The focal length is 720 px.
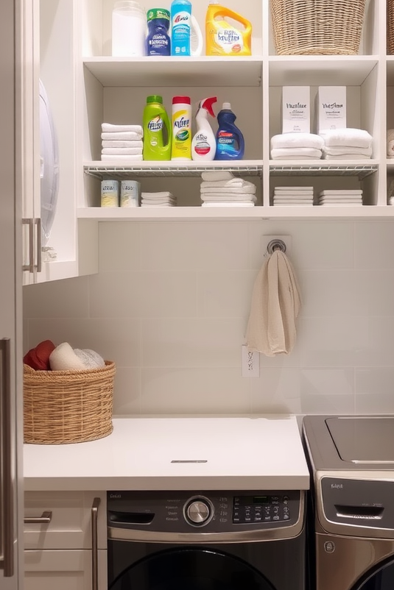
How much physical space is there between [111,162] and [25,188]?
22.2 inches

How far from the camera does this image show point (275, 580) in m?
1.85

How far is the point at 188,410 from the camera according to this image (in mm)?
2475

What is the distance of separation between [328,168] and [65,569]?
1.30 metres

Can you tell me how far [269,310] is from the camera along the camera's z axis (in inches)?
91.9

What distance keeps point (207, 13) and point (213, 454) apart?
4.22 feet

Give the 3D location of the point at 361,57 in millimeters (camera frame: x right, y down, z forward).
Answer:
(470, -683, 2012)

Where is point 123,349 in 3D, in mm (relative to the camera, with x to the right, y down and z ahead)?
(-245, 179, 2481)

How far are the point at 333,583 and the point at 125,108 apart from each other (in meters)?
1.57

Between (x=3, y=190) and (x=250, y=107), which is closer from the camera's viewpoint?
(x=3, y=190)

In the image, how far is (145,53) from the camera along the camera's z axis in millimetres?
2161

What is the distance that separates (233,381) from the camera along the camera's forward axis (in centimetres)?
246

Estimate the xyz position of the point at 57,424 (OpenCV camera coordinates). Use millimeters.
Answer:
(-403, 372, 2171)

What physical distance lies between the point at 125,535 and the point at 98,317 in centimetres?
81

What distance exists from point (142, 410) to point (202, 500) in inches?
25.6

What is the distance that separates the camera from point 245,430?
228 centimetres

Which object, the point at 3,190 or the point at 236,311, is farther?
the point at 236,311

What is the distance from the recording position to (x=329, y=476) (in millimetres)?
1860

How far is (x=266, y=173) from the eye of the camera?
2.06m

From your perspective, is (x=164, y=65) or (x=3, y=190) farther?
(x=164, y=65)

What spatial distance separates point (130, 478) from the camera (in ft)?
6.12
